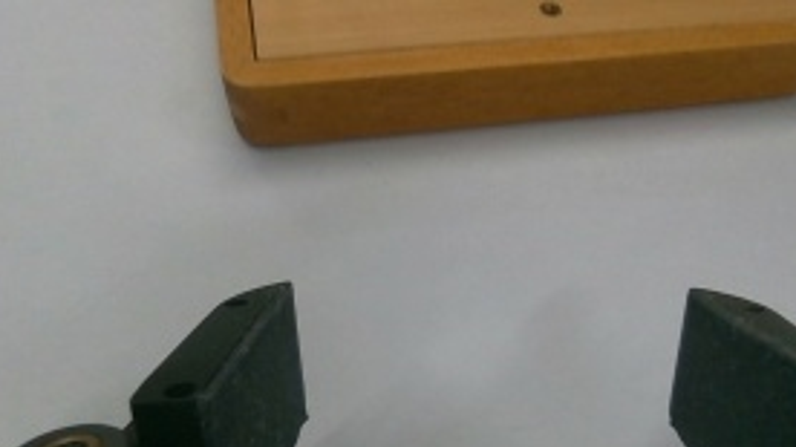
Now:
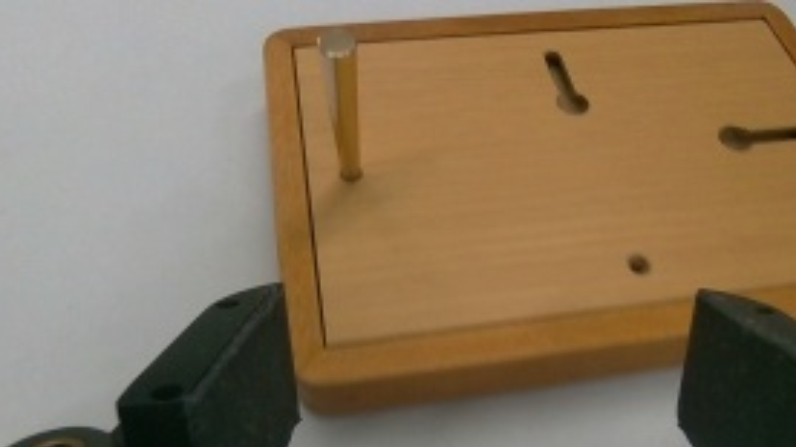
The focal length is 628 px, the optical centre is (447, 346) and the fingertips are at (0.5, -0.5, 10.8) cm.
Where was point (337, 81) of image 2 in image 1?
out of view
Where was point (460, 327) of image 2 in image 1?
[381, 49]
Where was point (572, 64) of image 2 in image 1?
out of view
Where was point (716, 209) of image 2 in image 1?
out of view
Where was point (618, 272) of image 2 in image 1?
[530, 13]
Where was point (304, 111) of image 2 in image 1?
out of view
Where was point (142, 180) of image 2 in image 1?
out of view
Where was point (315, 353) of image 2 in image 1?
[247, 63]
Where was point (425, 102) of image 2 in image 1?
out of view
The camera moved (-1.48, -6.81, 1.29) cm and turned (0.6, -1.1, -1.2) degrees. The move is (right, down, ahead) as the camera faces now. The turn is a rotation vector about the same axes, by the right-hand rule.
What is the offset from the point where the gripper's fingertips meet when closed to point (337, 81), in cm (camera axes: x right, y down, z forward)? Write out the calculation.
Match in image 1: out of view, so can't triangulate
Depth by eye ≈ 13.9 cm
Right of the camera = (x − centre x) × depth ÷ focal length = (337 − 447) × 13.9 ÷ 628 = -2.4 cm
Down from the camera = (y − centre y) × depth ÷ focal length = (81 − 346) × 13.9 ÷ 628 = -5.9 cm
Offset = (right, down, depth) − fingertips = (-2.4, -5.9, 13.9) − (0.5, -0.5, 10.8) = (-2.9, -5.4, 3.1) cm
Is that point where the fingertips would close? no
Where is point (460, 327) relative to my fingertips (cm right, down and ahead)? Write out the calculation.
Match in image 1: (381, 49)
Lens distortion: small
Corrected for the turn = (381, 49) rotated by (-0.6, 1.1, 1.2) degrees = (400, 56)
Parallax in y = 56 − 327 = -271 px
Pixels from centre = 56 − 346 = -290 px
Depth = (focal length × move down − pixels from centre × move ahead) ÷ parallax = (628 × (-6.81) − (-290) × 1.29) ÷ (-271) = (-4276.68 − (-374.1)) ÷ (-271) = -3902.58 ÷ (-271) = 14.4 cm
Right of the camera = (x − centre x) × depth ÷ focal length = (460 − 447) × 14.4 ÷ 628 = 0.3 cm
Down from the camera = (y − centre y) × depth ÷ focal length = (327 − 346) × 14.4 ÷ 628 = -0.4 cm
Offset = (right, down, depth) − fingertips = (0.3, -0.4, 14.4) − (0.5, -0.5, 10.8) = (-0.2, 0.1, 3.6) cm
Is that point where the fingertips would close? no
